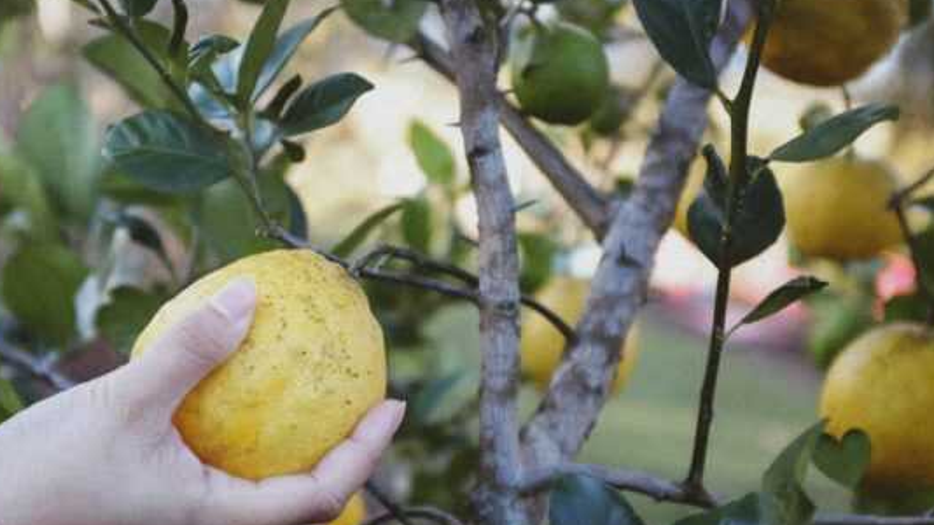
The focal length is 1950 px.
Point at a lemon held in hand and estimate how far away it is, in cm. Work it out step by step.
Pixel: (282, 366)
Edge pixels: (226, 469), (336, 266)
Apparent span = sqrt((336 - 226)^2 + (469 - 266)^2) = 231 px
True span ≈ 8.3 cm
Distance from the camera = focal length * true span / apparent span = 1950 * 8.3 / 231 = 70.1 cm
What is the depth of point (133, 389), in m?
0.675
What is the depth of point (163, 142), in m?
0.776
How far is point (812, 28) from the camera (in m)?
0.847
